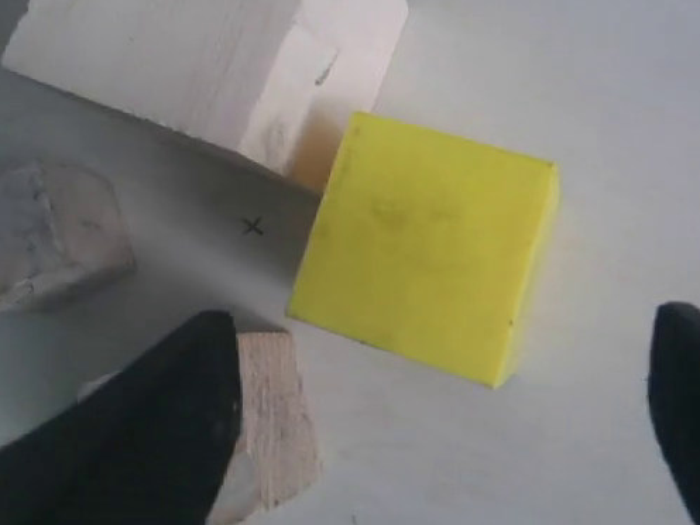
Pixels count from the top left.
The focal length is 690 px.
[request] what's the forward distance to the smallest cube at <58, 240> from the fingertips along the gripper's pointing direction
Answer in cm.
[reply] 10.6 cm
[request] distance from camera to the yellow cube at <431, 226> (cm)?
[reply] 18.2 cm
[request] Please say whether the smallest cube at <58, 240> lies to the right of the robot's hand. Yes or no?
[reply] No
